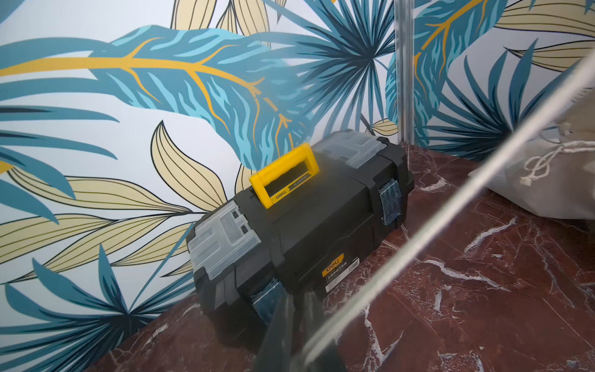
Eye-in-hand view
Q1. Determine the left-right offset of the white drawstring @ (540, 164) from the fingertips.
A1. right by 29.5 centimeters

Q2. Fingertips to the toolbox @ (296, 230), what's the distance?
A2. ~20.9 centimeters

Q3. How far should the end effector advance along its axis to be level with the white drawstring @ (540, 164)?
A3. ~17.3 centimeters

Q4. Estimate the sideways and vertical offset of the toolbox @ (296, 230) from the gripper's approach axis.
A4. left by 0.1 centimeters, then down by 10.4 centimeters

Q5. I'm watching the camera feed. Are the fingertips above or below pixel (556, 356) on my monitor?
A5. above

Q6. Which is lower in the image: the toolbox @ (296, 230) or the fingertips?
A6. the fingertips

